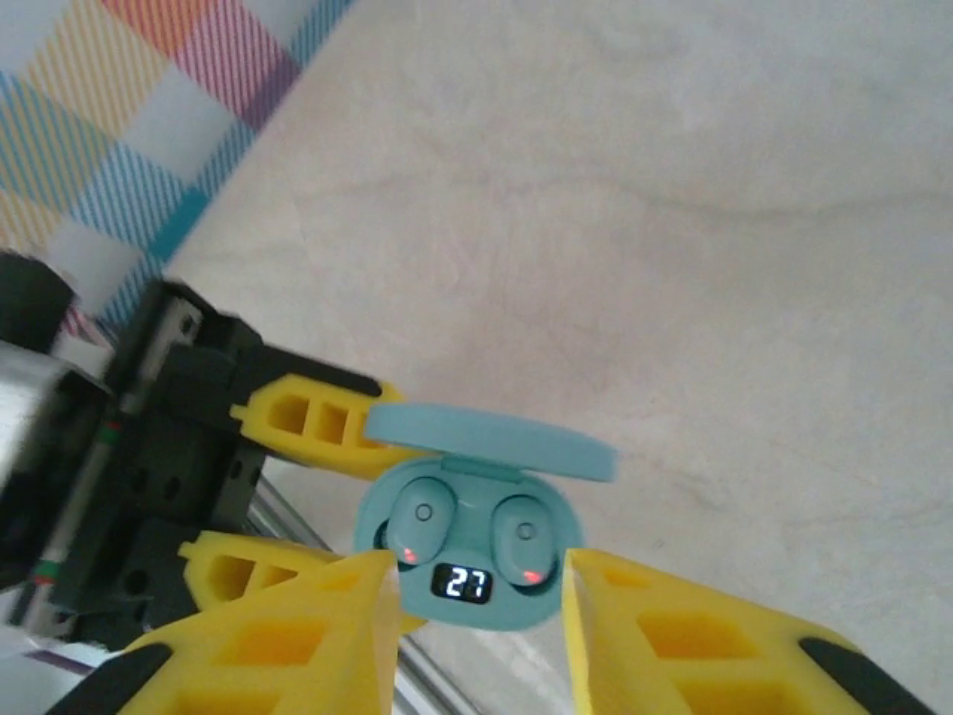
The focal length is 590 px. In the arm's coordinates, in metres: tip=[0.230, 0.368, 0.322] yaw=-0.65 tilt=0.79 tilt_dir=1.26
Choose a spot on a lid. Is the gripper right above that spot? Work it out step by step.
Lid: at (495, 438)
Going straight down, the gripper lands at: (549, 560)
Gap right in the image: about -0.003 m
Gap up in the image: about 0.025 m
Image right, in the arm's axes = (cos(yaw), sin(yaw)) = (cos(-0.65), sin(-0.65)) = (0.796, -0.605)
Image up, in the arm's axes = (-sin(yaw), cos(yaw)) = (0.605, 0.796)
Move = gap right * image right + gap up * image up = -0.003 * (0.796, -0.605) + 0.025 * (0.605, 0.796) = (0.013, 0.022) m
Goal = tip + move = (0.230, 0.368) + (0.013, 0.022) = (0.243, 0.390) m
Distance to move = sqrt(0.013^2 + 0.022^2) = 0.026 m
Lined up (within 0.02 m)? 0.026 >= 0.02, so no
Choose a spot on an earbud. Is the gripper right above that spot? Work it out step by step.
Earbud: at (425, 505)
Going straight down, the gripper lands at: (549, 560)
Gap right in the image: about -0.030 m
Gap up in the image: about 0.013 m
Image right, in the arm's axes = (cos(yaw), sin(yaw)) = (cos(-0.65), sin(-0.65)) = (0.796, -0.605)
Image up, in the arm's axes = (-sin(yaw), cos(yaw)) = (0.605, 0.796)
Move = gap right * image right + gap up * image up = -0.030 * (0.796, -0.605) + 0.013 * (0.605, 0.796) = (-0.016, 0.028) m
Goal = tip + move = (0.230, 0.368) + (-0.016, 0.028) = (0.214, 0.396) m
Distance to move = sqrt((-0.016)^2 + 0.028^2) = 0.032 m
Lined up (within 0.02 m)? 0.032 >= 0.02, so no
